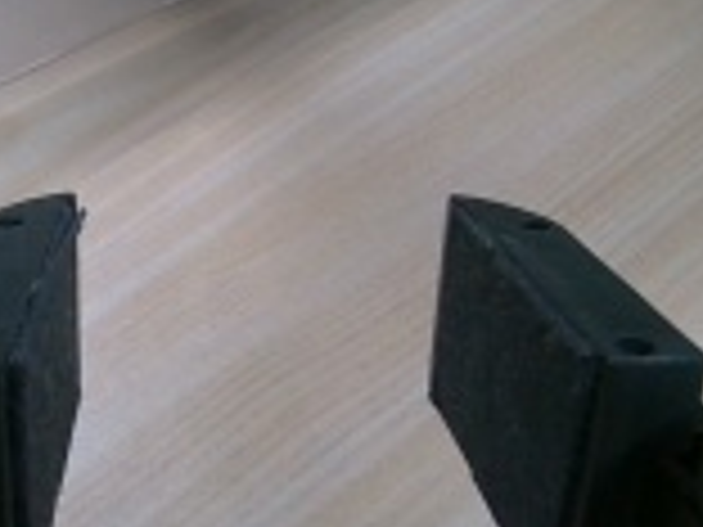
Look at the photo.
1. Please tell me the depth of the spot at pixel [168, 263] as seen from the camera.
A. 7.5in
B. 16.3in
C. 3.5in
A
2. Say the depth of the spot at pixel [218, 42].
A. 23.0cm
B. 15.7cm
A
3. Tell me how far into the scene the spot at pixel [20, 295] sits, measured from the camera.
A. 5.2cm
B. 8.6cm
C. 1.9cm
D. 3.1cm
B
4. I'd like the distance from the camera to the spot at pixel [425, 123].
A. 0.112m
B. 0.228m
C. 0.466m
B
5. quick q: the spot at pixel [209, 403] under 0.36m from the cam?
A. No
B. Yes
B
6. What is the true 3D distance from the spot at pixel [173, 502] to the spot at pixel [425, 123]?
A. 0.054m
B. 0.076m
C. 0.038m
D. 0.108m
D
